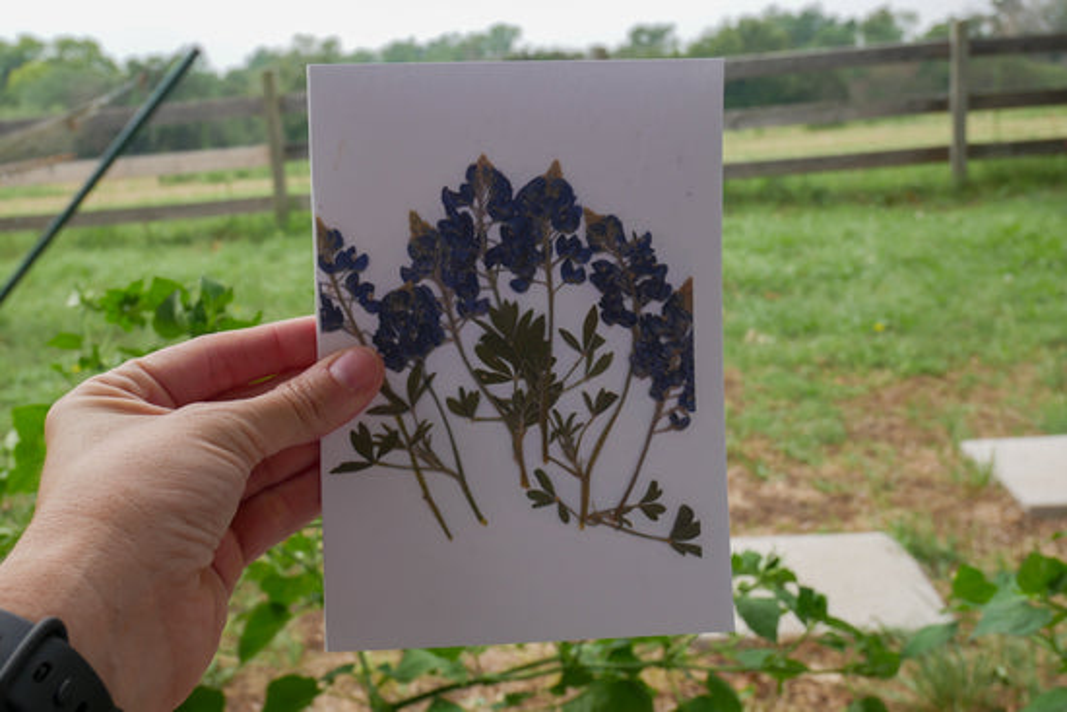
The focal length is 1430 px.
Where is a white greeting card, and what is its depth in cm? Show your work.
Pixel: (524, 352)
Edges: (513, 66), (530, 637)
Apparent size = √((530 − 513)² + (637 − 66)²) = 571 px
Actual size ≈ 17.5 cm
Depth = focal length × actual size / apparent size = 1430 × 17.5 / 571 = 43.8 cm
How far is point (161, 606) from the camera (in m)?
0.412
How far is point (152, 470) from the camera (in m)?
0.406
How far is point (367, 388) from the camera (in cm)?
42.8
